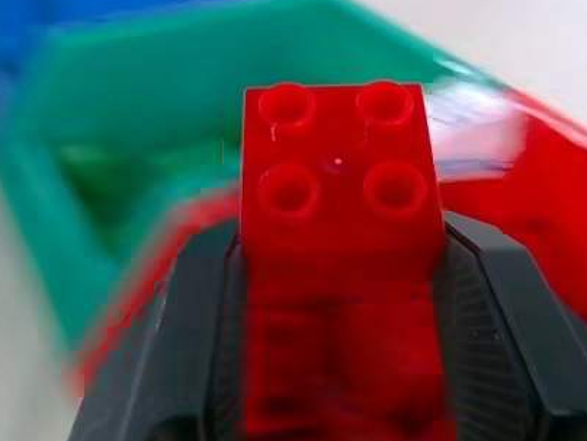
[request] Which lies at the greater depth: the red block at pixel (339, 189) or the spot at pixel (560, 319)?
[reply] The red block at pixel (339, 189).
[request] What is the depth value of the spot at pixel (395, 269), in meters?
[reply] 0.089 meters.
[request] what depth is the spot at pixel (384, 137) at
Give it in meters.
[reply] 0.092 meters.
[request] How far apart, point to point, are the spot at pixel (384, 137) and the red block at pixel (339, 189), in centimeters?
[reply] 1.2 centimeters.
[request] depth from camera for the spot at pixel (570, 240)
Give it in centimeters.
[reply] 20.8 centimeters.
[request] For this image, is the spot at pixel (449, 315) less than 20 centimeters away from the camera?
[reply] Yes.
